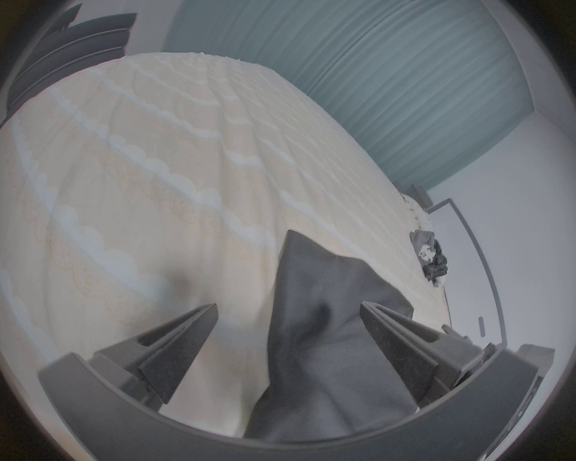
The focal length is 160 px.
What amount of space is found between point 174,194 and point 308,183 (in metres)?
0.19

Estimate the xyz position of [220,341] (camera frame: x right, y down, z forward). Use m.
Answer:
(-0.041, 0.069, 0.079)

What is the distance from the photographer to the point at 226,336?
0.08 m

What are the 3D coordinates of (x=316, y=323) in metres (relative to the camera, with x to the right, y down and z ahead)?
(0.025, 0.079, 0.118)

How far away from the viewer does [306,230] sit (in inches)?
7.23

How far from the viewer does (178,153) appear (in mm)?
117

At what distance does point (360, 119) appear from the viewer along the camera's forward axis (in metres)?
1.14

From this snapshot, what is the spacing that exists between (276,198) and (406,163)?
1.85 m

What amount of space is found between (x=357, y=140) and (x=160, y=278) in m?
1.70

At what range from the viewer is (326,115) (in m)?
0.82

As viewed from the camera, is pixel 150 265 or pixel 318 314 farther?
pixel 318 314

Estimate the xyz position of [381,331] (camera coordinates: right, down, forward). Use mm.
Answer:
(50, 53, 65)

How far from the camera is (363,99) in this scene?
997 millimetres

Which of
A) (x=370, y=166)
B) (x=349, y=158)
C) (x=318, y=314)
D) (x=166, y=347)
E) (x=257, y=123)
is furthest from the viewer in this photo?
(x=370, y=166)

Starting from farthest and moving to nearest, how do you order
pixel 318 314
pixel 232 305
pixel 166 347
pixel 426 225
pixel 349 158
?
pixel 426 225 > pixel 349 158 > pixel 318 314 > pixel 232 305 > pixel 166 347

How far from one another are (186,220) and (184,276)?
41 mm

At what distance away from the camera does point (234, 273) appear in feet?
0.35

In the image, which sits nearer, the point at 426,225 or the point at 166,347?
the point at 166,347

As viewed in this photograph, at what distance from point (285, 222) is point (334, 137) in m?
0.58

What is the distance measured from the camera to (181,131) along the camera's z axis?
12.8 cm

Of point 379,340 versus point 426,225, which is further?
point 426,225

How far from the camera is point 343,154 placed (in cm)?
49.8

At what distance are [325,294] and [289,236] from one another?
65 millimetres
